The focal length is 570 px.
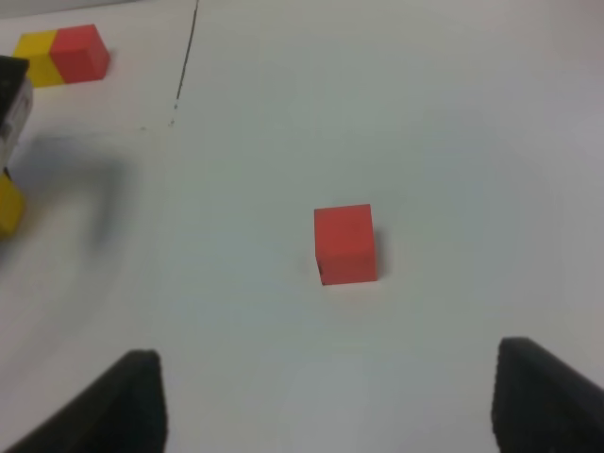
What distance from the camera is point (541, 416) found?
0.322 feet

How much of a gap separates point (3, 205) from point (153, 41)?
0.809ft

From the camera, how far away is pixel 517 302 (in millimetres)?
370

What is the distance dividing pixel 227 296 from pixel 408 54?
0.964ft

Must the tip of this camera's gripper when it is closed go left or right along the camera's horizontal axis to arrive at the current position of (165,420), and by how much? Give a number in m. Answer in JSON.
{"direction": "left", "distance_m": 0.031}

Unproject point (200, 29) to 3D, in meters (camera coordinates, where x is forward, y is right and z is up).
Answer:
(0.603, -0.108, 0.206)

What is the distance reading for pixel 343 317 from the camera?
378 mm

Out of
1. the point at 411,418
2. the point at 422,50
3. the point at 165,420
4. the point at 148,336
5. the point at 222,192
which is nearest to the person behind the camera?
the point at 165,420

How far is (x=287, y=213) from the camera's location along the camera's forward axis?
43.8 cm

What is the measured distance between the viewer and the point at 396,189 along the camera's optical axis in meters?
0.440

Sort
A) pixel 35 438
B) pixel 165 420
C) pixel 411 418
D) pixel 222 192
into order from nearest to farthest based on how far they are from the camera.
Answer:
1. pixel 35 438
2. pixel 165 420
3. pixel 411 418
4. pixel 222 192

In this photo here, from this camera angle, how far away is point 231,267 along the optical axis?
1.357 ft

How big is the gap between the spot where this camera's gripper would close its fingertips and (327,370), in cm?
24.4

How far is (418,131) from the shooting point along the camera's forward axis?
0.476 meters

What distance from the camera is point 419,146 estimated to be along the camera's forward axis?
1.527 ft

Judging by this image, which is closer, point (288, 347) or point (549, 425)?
point (549, 425)

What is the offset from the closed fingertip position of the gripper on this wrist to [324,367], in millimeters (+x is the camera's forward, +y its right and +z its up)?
(238, 10, -57)

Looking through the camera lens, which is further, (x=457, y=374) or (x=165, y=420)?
(x=457, y=374)

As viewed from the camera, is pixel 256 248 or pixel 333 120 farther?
pixel 333 120

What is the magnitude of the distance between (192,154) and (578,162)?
0.307 meters

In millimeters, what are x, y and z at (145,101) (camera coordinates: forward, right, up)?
(542, -148, 118)

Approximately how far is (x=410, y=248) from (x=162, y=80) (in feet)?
0.996

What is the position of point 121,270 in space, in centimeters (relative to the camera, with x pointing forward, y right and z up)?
(42.4, -13.4, -3.2)

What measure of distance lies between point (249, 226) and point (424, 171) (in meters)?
0.142

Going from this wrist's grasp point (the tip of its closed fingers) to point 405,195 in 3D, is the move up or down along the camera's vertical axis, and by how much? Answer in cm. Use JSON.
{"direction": "up", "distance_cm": 5.4}

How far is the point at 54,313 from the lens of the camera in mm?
407

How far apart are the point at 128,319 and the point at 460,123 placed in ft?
0.986
